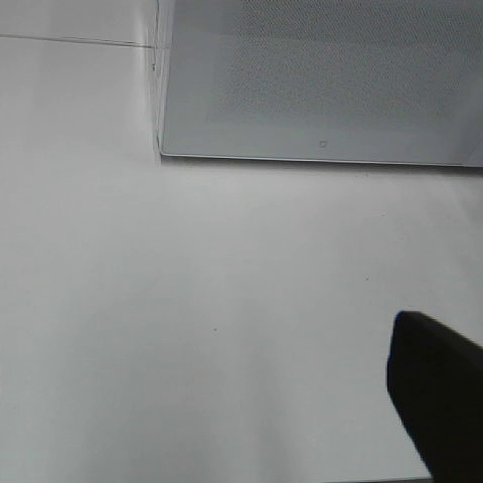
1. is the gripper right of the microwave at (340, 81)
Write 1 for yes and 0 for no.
0
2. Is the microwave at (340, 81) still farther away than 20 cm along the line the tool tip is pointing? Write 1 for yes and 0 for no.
1
